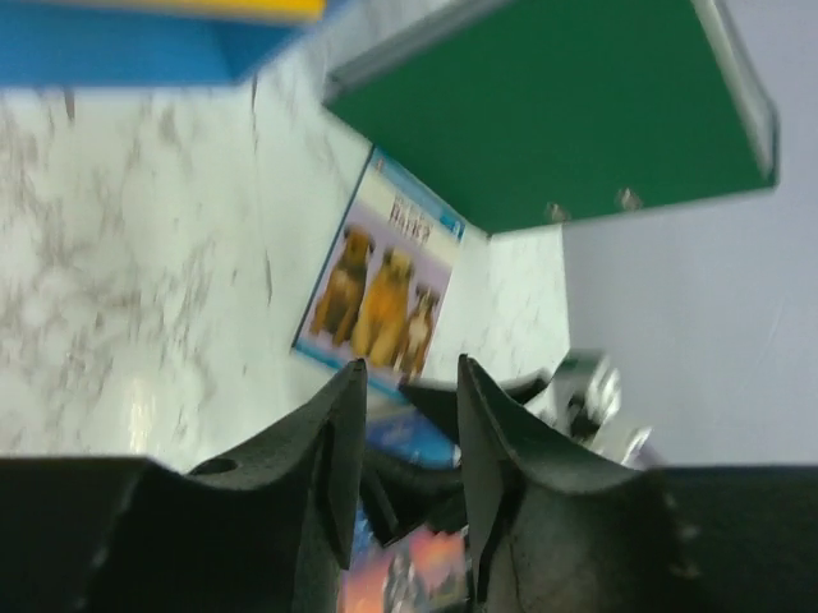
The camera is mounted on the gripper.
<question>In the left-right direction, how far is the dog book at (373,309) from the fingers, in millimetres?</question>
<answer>Left: 40 mm.</answer>
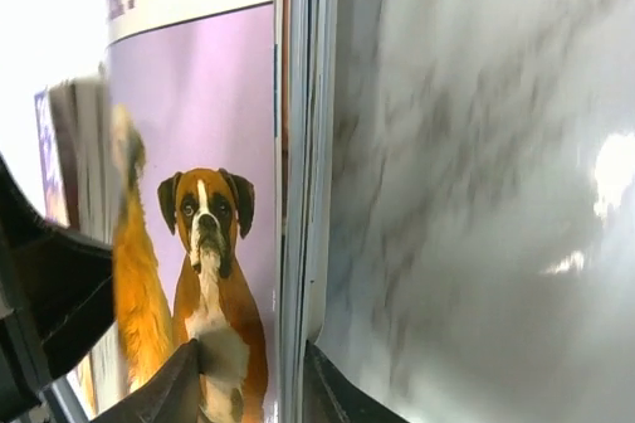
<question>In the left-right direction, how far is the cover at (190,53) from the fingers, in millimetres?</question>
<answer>Left: 16 mm.</answer>
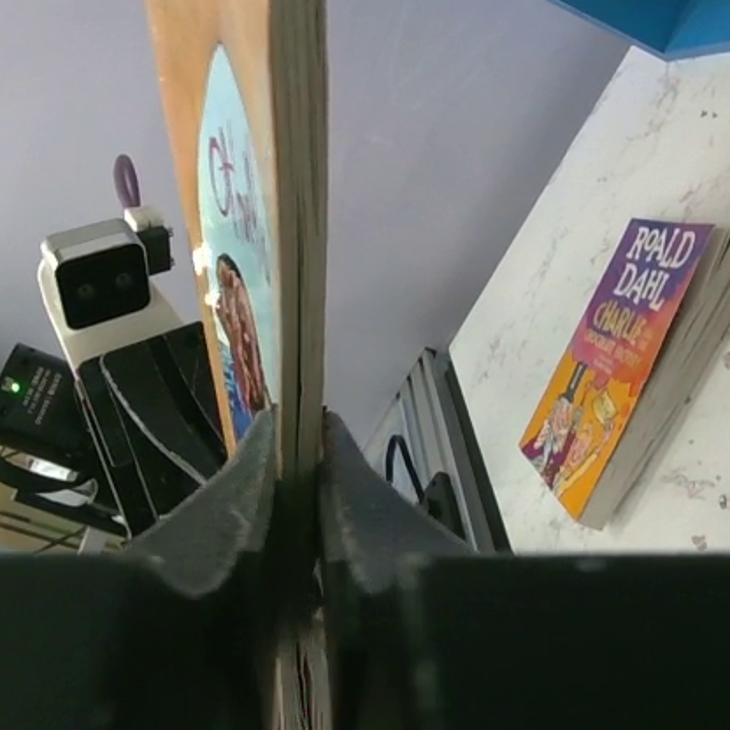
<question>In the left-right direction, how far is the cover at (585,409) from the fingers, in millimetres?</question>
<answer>Right: 191 mm.</answer>
